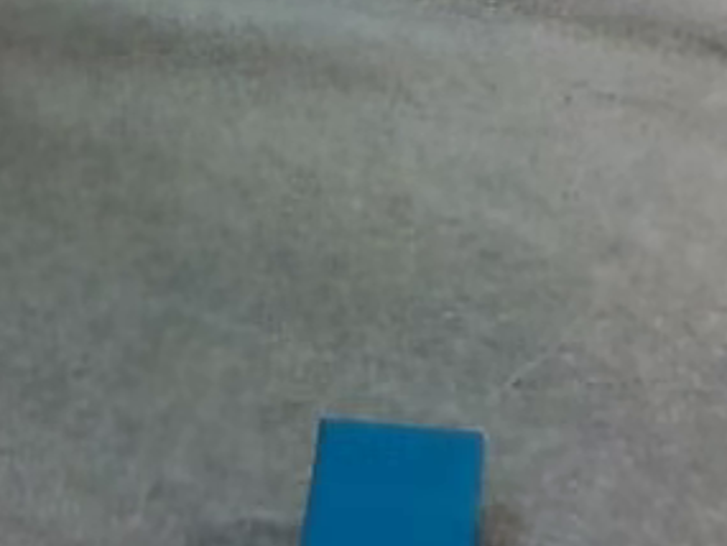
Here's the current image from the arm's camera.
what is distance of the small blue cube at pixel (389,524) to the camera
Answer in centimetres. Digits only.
36.0
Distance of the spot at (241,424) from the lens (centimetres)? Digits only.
41.5
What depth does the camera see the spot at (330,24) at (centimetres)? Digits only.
52.7
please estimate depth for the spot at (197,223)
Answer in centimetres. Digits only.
46.5
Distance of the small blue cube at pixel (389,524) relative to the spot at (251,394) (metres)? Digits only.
0.076
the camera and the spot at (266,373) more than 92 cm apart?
no
